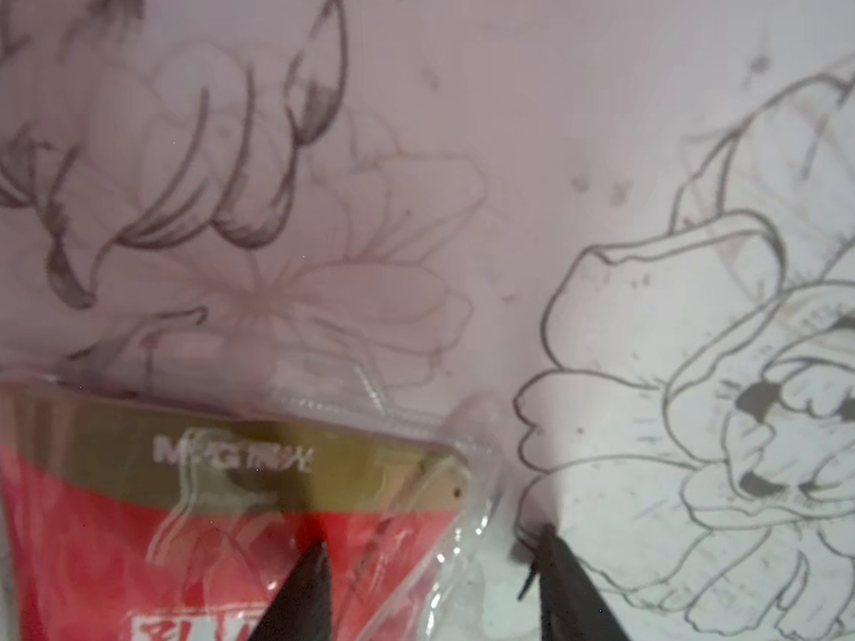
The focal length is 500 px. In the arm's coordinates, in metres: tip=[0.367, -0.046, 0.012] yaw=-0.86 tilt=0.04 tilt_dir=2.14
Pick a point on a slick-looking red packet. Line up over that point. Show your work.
Slick-looking red packet: at (166, 509)
Spot straight below the gripper: (425, 569)
Gap right in the picture ≈ -0.041 m
Gap up in the picture ≈ 0.020 m
Picture right, in the arm's axes = (cos(yaw), sin(yaw)) = (cos(-0.86), sin(-0.86)) = (0.652, -0.758)
Picture up, in the arm's axes = (-sin(yaw), cos(yaw)) = (0.758, 0.652)
Move = gap right × picture right + gap up × picture up = -0.041 × (0.652, -0.758) + 0.020 × (0.758, 0.652) = (-0.012, 0.044) m
Goal = tip + move = (0.367, -0.046) + (-0.012, 0.044) = (0.355, -0.002) m
Distance to move = √((-0.012)² + 0.044²) = 0.046 m
Already lined up (within 0.02 m)? 0.046 ≥ 0.02, so no
